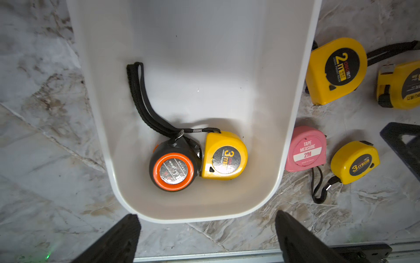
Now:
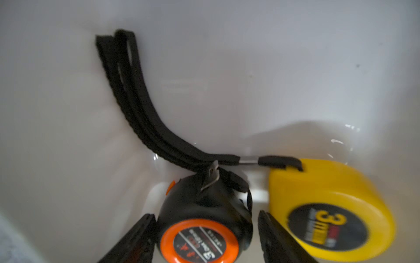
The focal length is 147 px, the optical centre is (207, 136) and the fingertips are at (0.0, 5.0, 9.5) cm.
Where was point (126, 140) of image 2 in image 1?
[133, 124]
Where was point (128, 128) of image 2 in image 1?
[136, 116]
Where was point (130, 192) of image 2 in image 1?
[133, 149]
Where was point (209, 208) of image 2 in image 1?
[178, 149]
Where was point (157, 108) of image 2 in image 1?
[151, 103]
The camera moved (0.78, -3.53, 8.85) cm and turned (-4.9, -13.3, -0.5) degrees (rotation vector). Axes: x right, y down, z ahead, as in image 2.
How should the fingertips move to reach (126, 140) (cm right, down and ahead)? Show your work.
Match in image 1: (133, 124)
Lens distortion: small
Corrected for the turn = (133, 124) rotated by (4.9, 13.3, 0.5) degrees = (172, 112)
Shift in x = 172 - 126 = 46 px
Pixels from centre = 172 - 207 = -35 px
Depth = (focal length × move right - pixels from centre × move ahead) / shift = (147 × 0.78 - (-35) × 8.85) / 46 = (114.66 - (-309.75)) / 46 = 424.41 / 46 = 9.2 cm
Right of the camera = (x - centre x) × depth / focal length = (126 - 207) × 9.2 / 147 = -5.1 cm
Down from the camera = (y - centre y) × depth / focal length = (140 - 136) × 9.2 / 147 = 0.3 cm
From the fingertips = (right, down, depth) - fingertips = (-5.1, 0.3, 9.2) - (0.0, 5.0, 9.5) = (-5.1, -4.7, -0.3) cm
If I closed now, would that point be between the fingertips? no
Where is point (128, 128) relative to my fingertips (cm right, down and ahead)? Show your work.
Match in image 1: (136, 116)
Lens distortion: small
Corrected for the turn = (136, 116) rotated by (4.9, 13.3, 0.5) degrees = (174, 105)
Shift in x = 174 - 128 = 46 px
Pixels from centre = 174 - 207 = -33 px
Depth = (focal length × move right - pixels from centre × move ahead) / shift = (147 × 0.78 - (-33) × 8.85) / 46 = (114.66 - (-292.05)) / 46 = 406.71 / 46 = 8.8 cm
Right of the camera = (x - centre x) × depth / focal length = (128 - 207) × 8.8 / 147 = -4.7 cm
Down from the camera = (y - centre y) × depth / focal length = (128 - 136) × 8.8 / 147 = -0.5 cm
From the fingertips = (right, down, depth) - fingertips = (-4.7, -0.5, 8.8) - (0.0, 5.0, 9.5) = (-4.7, -5.5, -0.7) cm
If I closed now, would that point be between the fingertips? no
